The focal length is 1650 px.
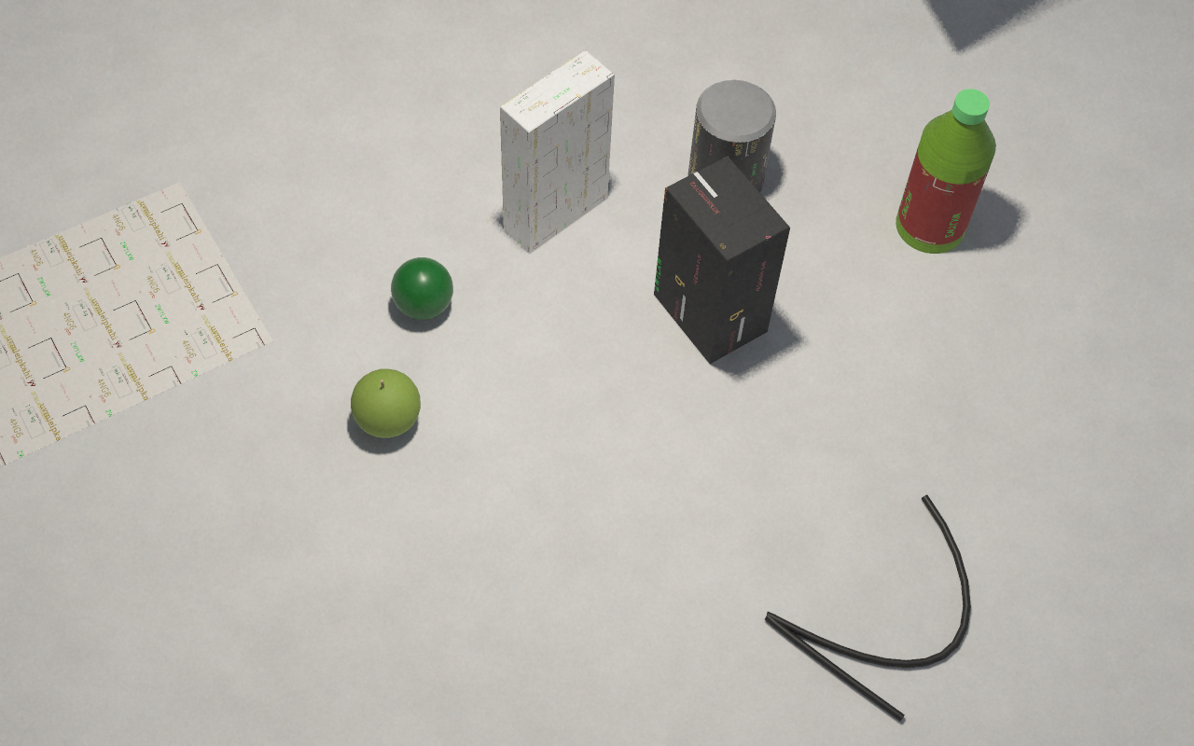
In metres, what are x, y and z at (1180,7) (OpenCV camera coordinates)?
(0.620, -0.388, 1.753)

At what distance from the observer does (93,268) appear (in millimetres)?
1539

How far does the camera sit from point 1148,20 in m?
1.742

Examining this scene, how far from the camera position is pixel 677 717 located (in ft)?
4.366

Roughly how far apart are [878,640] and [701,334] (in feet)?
1.034

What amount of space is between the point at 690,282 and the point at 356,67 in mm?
458

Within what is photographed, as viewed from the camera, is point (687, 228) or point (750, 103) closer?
point (687, 228)

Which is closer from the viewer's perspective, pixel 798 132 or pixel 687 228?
pixel 687 228

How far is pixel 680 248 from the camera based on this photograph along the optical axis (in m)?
1.436

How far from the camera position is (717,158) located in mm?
1532

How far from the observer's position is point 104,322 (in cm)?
150.9

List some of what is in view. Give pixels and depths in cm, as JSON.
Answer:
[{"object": "ball", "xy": [422, 288], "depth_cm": 147.6}, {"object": "box", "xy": [719, 258], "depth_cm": 137.5}]

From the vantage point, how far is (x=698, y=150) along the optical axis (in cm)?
154.6

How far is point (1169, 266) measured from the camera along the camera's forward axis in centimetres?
157.7

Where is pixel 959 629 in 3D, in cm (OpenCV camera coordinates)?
(30.1, 21.4, 137.1)

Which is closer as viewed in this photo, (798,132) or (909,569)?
(909,569)

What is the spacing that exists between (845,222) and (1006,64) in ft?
0.904

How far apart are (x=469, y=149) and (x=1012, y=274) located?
53.9 cm
